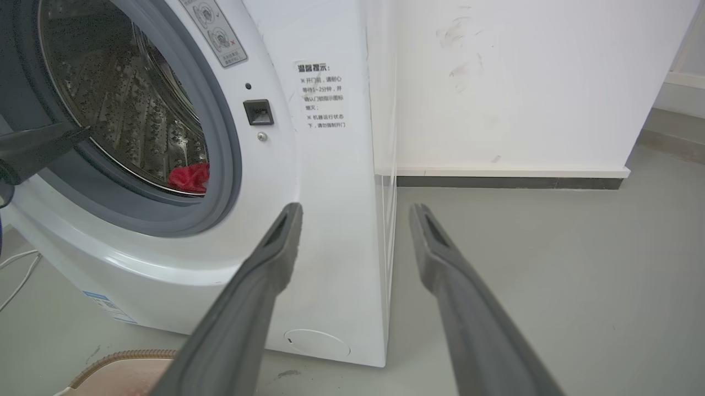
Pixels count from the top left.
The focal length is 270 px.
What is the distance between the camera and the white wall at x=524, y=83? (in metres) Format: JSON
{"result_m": 0.687}
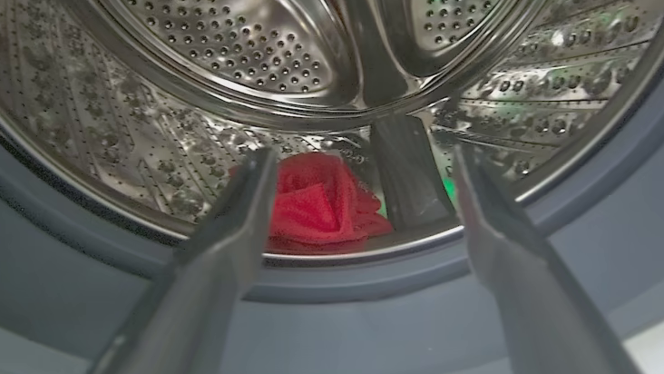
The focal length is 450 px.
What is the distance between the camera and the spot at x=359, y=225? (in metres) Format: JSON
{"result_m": 0.294}
